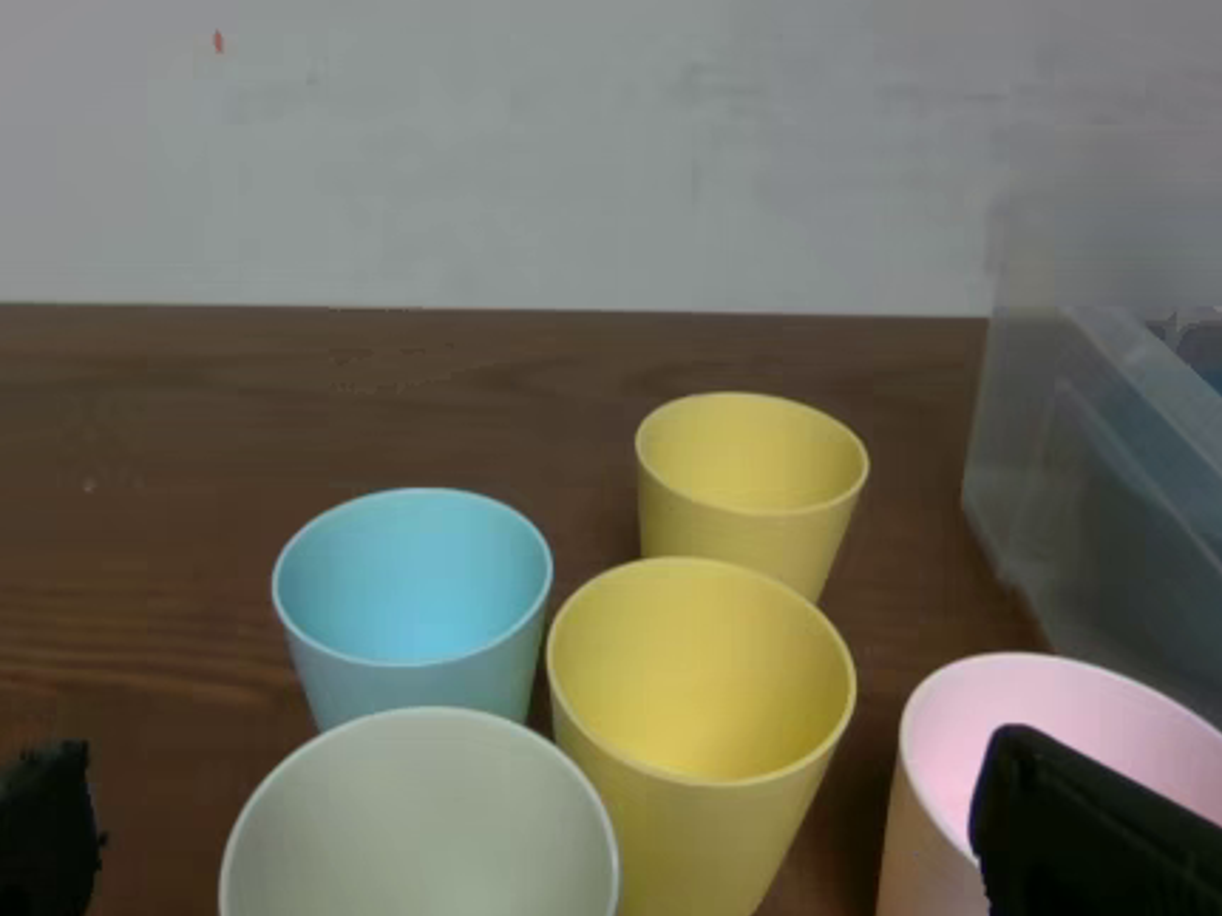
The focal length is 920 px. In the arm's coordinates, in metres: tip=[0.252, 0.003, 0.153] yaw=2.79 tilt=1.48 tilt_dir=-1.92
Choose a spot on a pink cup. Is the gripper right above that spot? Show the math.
Pink cup: pixel (1107, 713)
Going straight down, the gripper lands: below the picture
Error right in the picture ≈ 0.146 m
Error up in the picture ≈ 0.094 m
Picture right, in the arm's axes = (cos(yaw), sin(yaw)) = (cos(2.79), sin(2.79)) = (-0.939, 0.344)
Picture up, in the arm's axes = (-sin(yaw), cos(yaw)) = (-0.344, -0.939)
Move = error right · picture right + error up · picture up = 0.146 · (-0.939, 0.344) + 0.094 · (-0.344, -0.939) = (-0.169, -0.038) m
Goal = tip + move = (0.252, 0.003) + (-0.169, -0.038) = (0.083, -0.035) m
Distance to move = √((-0.169)² + (-0.038)²) = 0.173 m
Lined up (within 0.02 m)? 0.173 ≥ 0.02, so no
